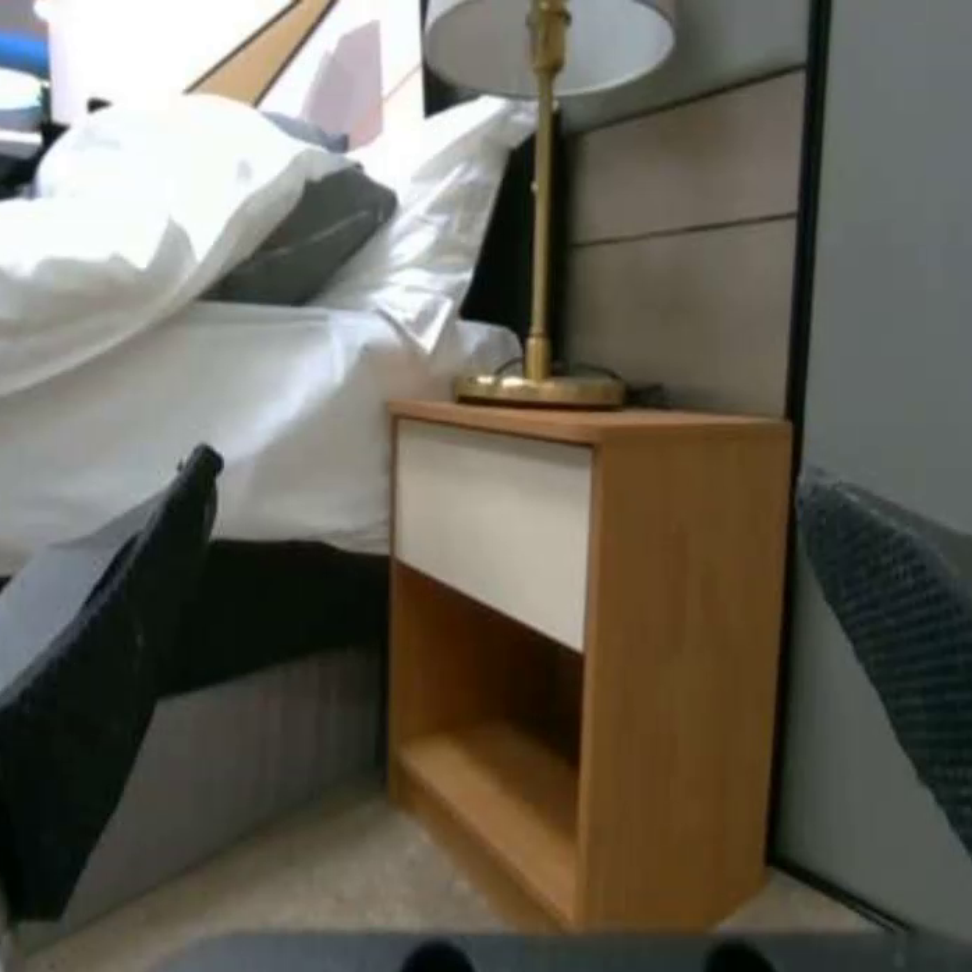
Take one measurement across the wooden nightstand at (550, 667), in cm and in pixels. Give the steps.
True size ≈ 48.4 cm
Edge pixels: (390, 661), (774, 677)
Apparent size = √((774 - 390)² + (677 - 661)²) = 384 px
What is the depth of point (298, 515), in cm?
80.5
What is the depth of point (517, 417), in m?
0.67
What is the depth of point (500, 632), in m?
1.04
